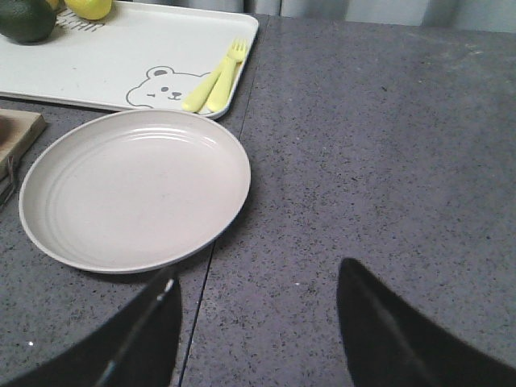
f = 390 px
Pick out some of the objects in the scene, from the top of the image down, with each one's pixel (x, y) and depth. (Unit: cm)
- green avocado: [21, 21], 52.8 cm
- white tray: [139, 56], 56.4 cm
- yellow plastic utensil: [218, 97], 47.8 cm
- yellow plastic utensil: [195, 101], 47.8 cm
- white oval plate: [131, 191], 37.8 cm

